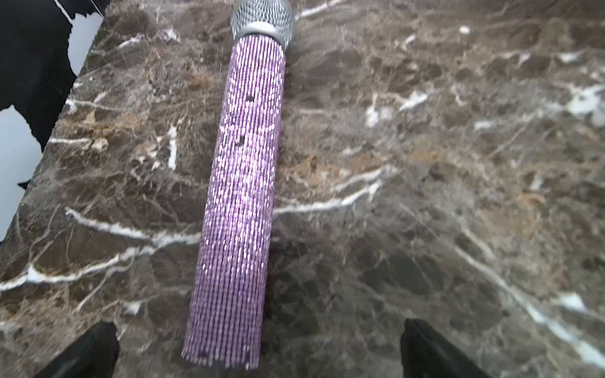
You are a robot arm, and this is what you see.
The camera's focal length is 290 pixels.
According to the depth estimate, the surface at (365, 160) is 19.4cm from the camera.
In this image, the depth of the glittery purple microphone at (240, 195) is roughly 14.8cm.
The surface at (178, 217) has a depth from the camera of 18.7cm.
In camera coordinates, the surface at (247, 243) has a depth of 14.2cm.
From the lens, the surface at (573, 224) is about 17.0cm away.
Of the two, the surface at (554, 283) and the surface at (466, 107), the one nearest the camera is the surface at (554, 283).
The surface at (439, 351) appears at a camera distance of 8.8cm.
